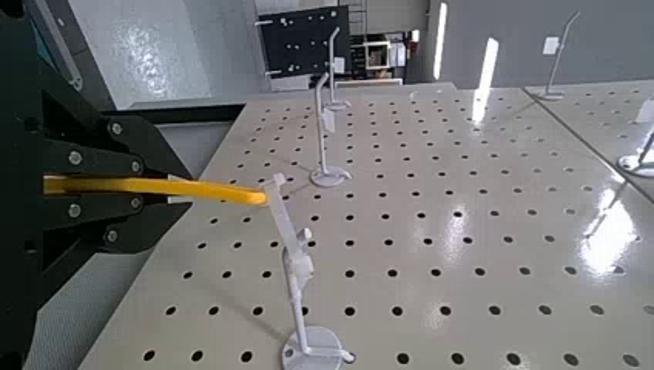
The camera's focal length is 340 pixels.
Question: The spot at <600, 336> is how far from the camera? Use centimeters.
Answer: 18.0 centimeters

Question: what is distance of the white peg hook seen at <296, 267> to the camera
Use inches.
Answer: 5.2 inches

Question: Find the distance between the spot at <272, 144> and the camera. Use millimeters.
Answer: 386 millimeters

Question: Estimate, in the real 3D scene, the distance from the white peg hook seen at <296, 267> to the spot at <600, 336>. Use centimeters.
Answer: 17.5 centimeters

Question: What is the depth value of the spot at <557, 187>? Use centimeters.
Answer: 28.4 centimeters

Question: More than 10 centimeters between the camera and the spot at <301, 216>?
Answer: yes

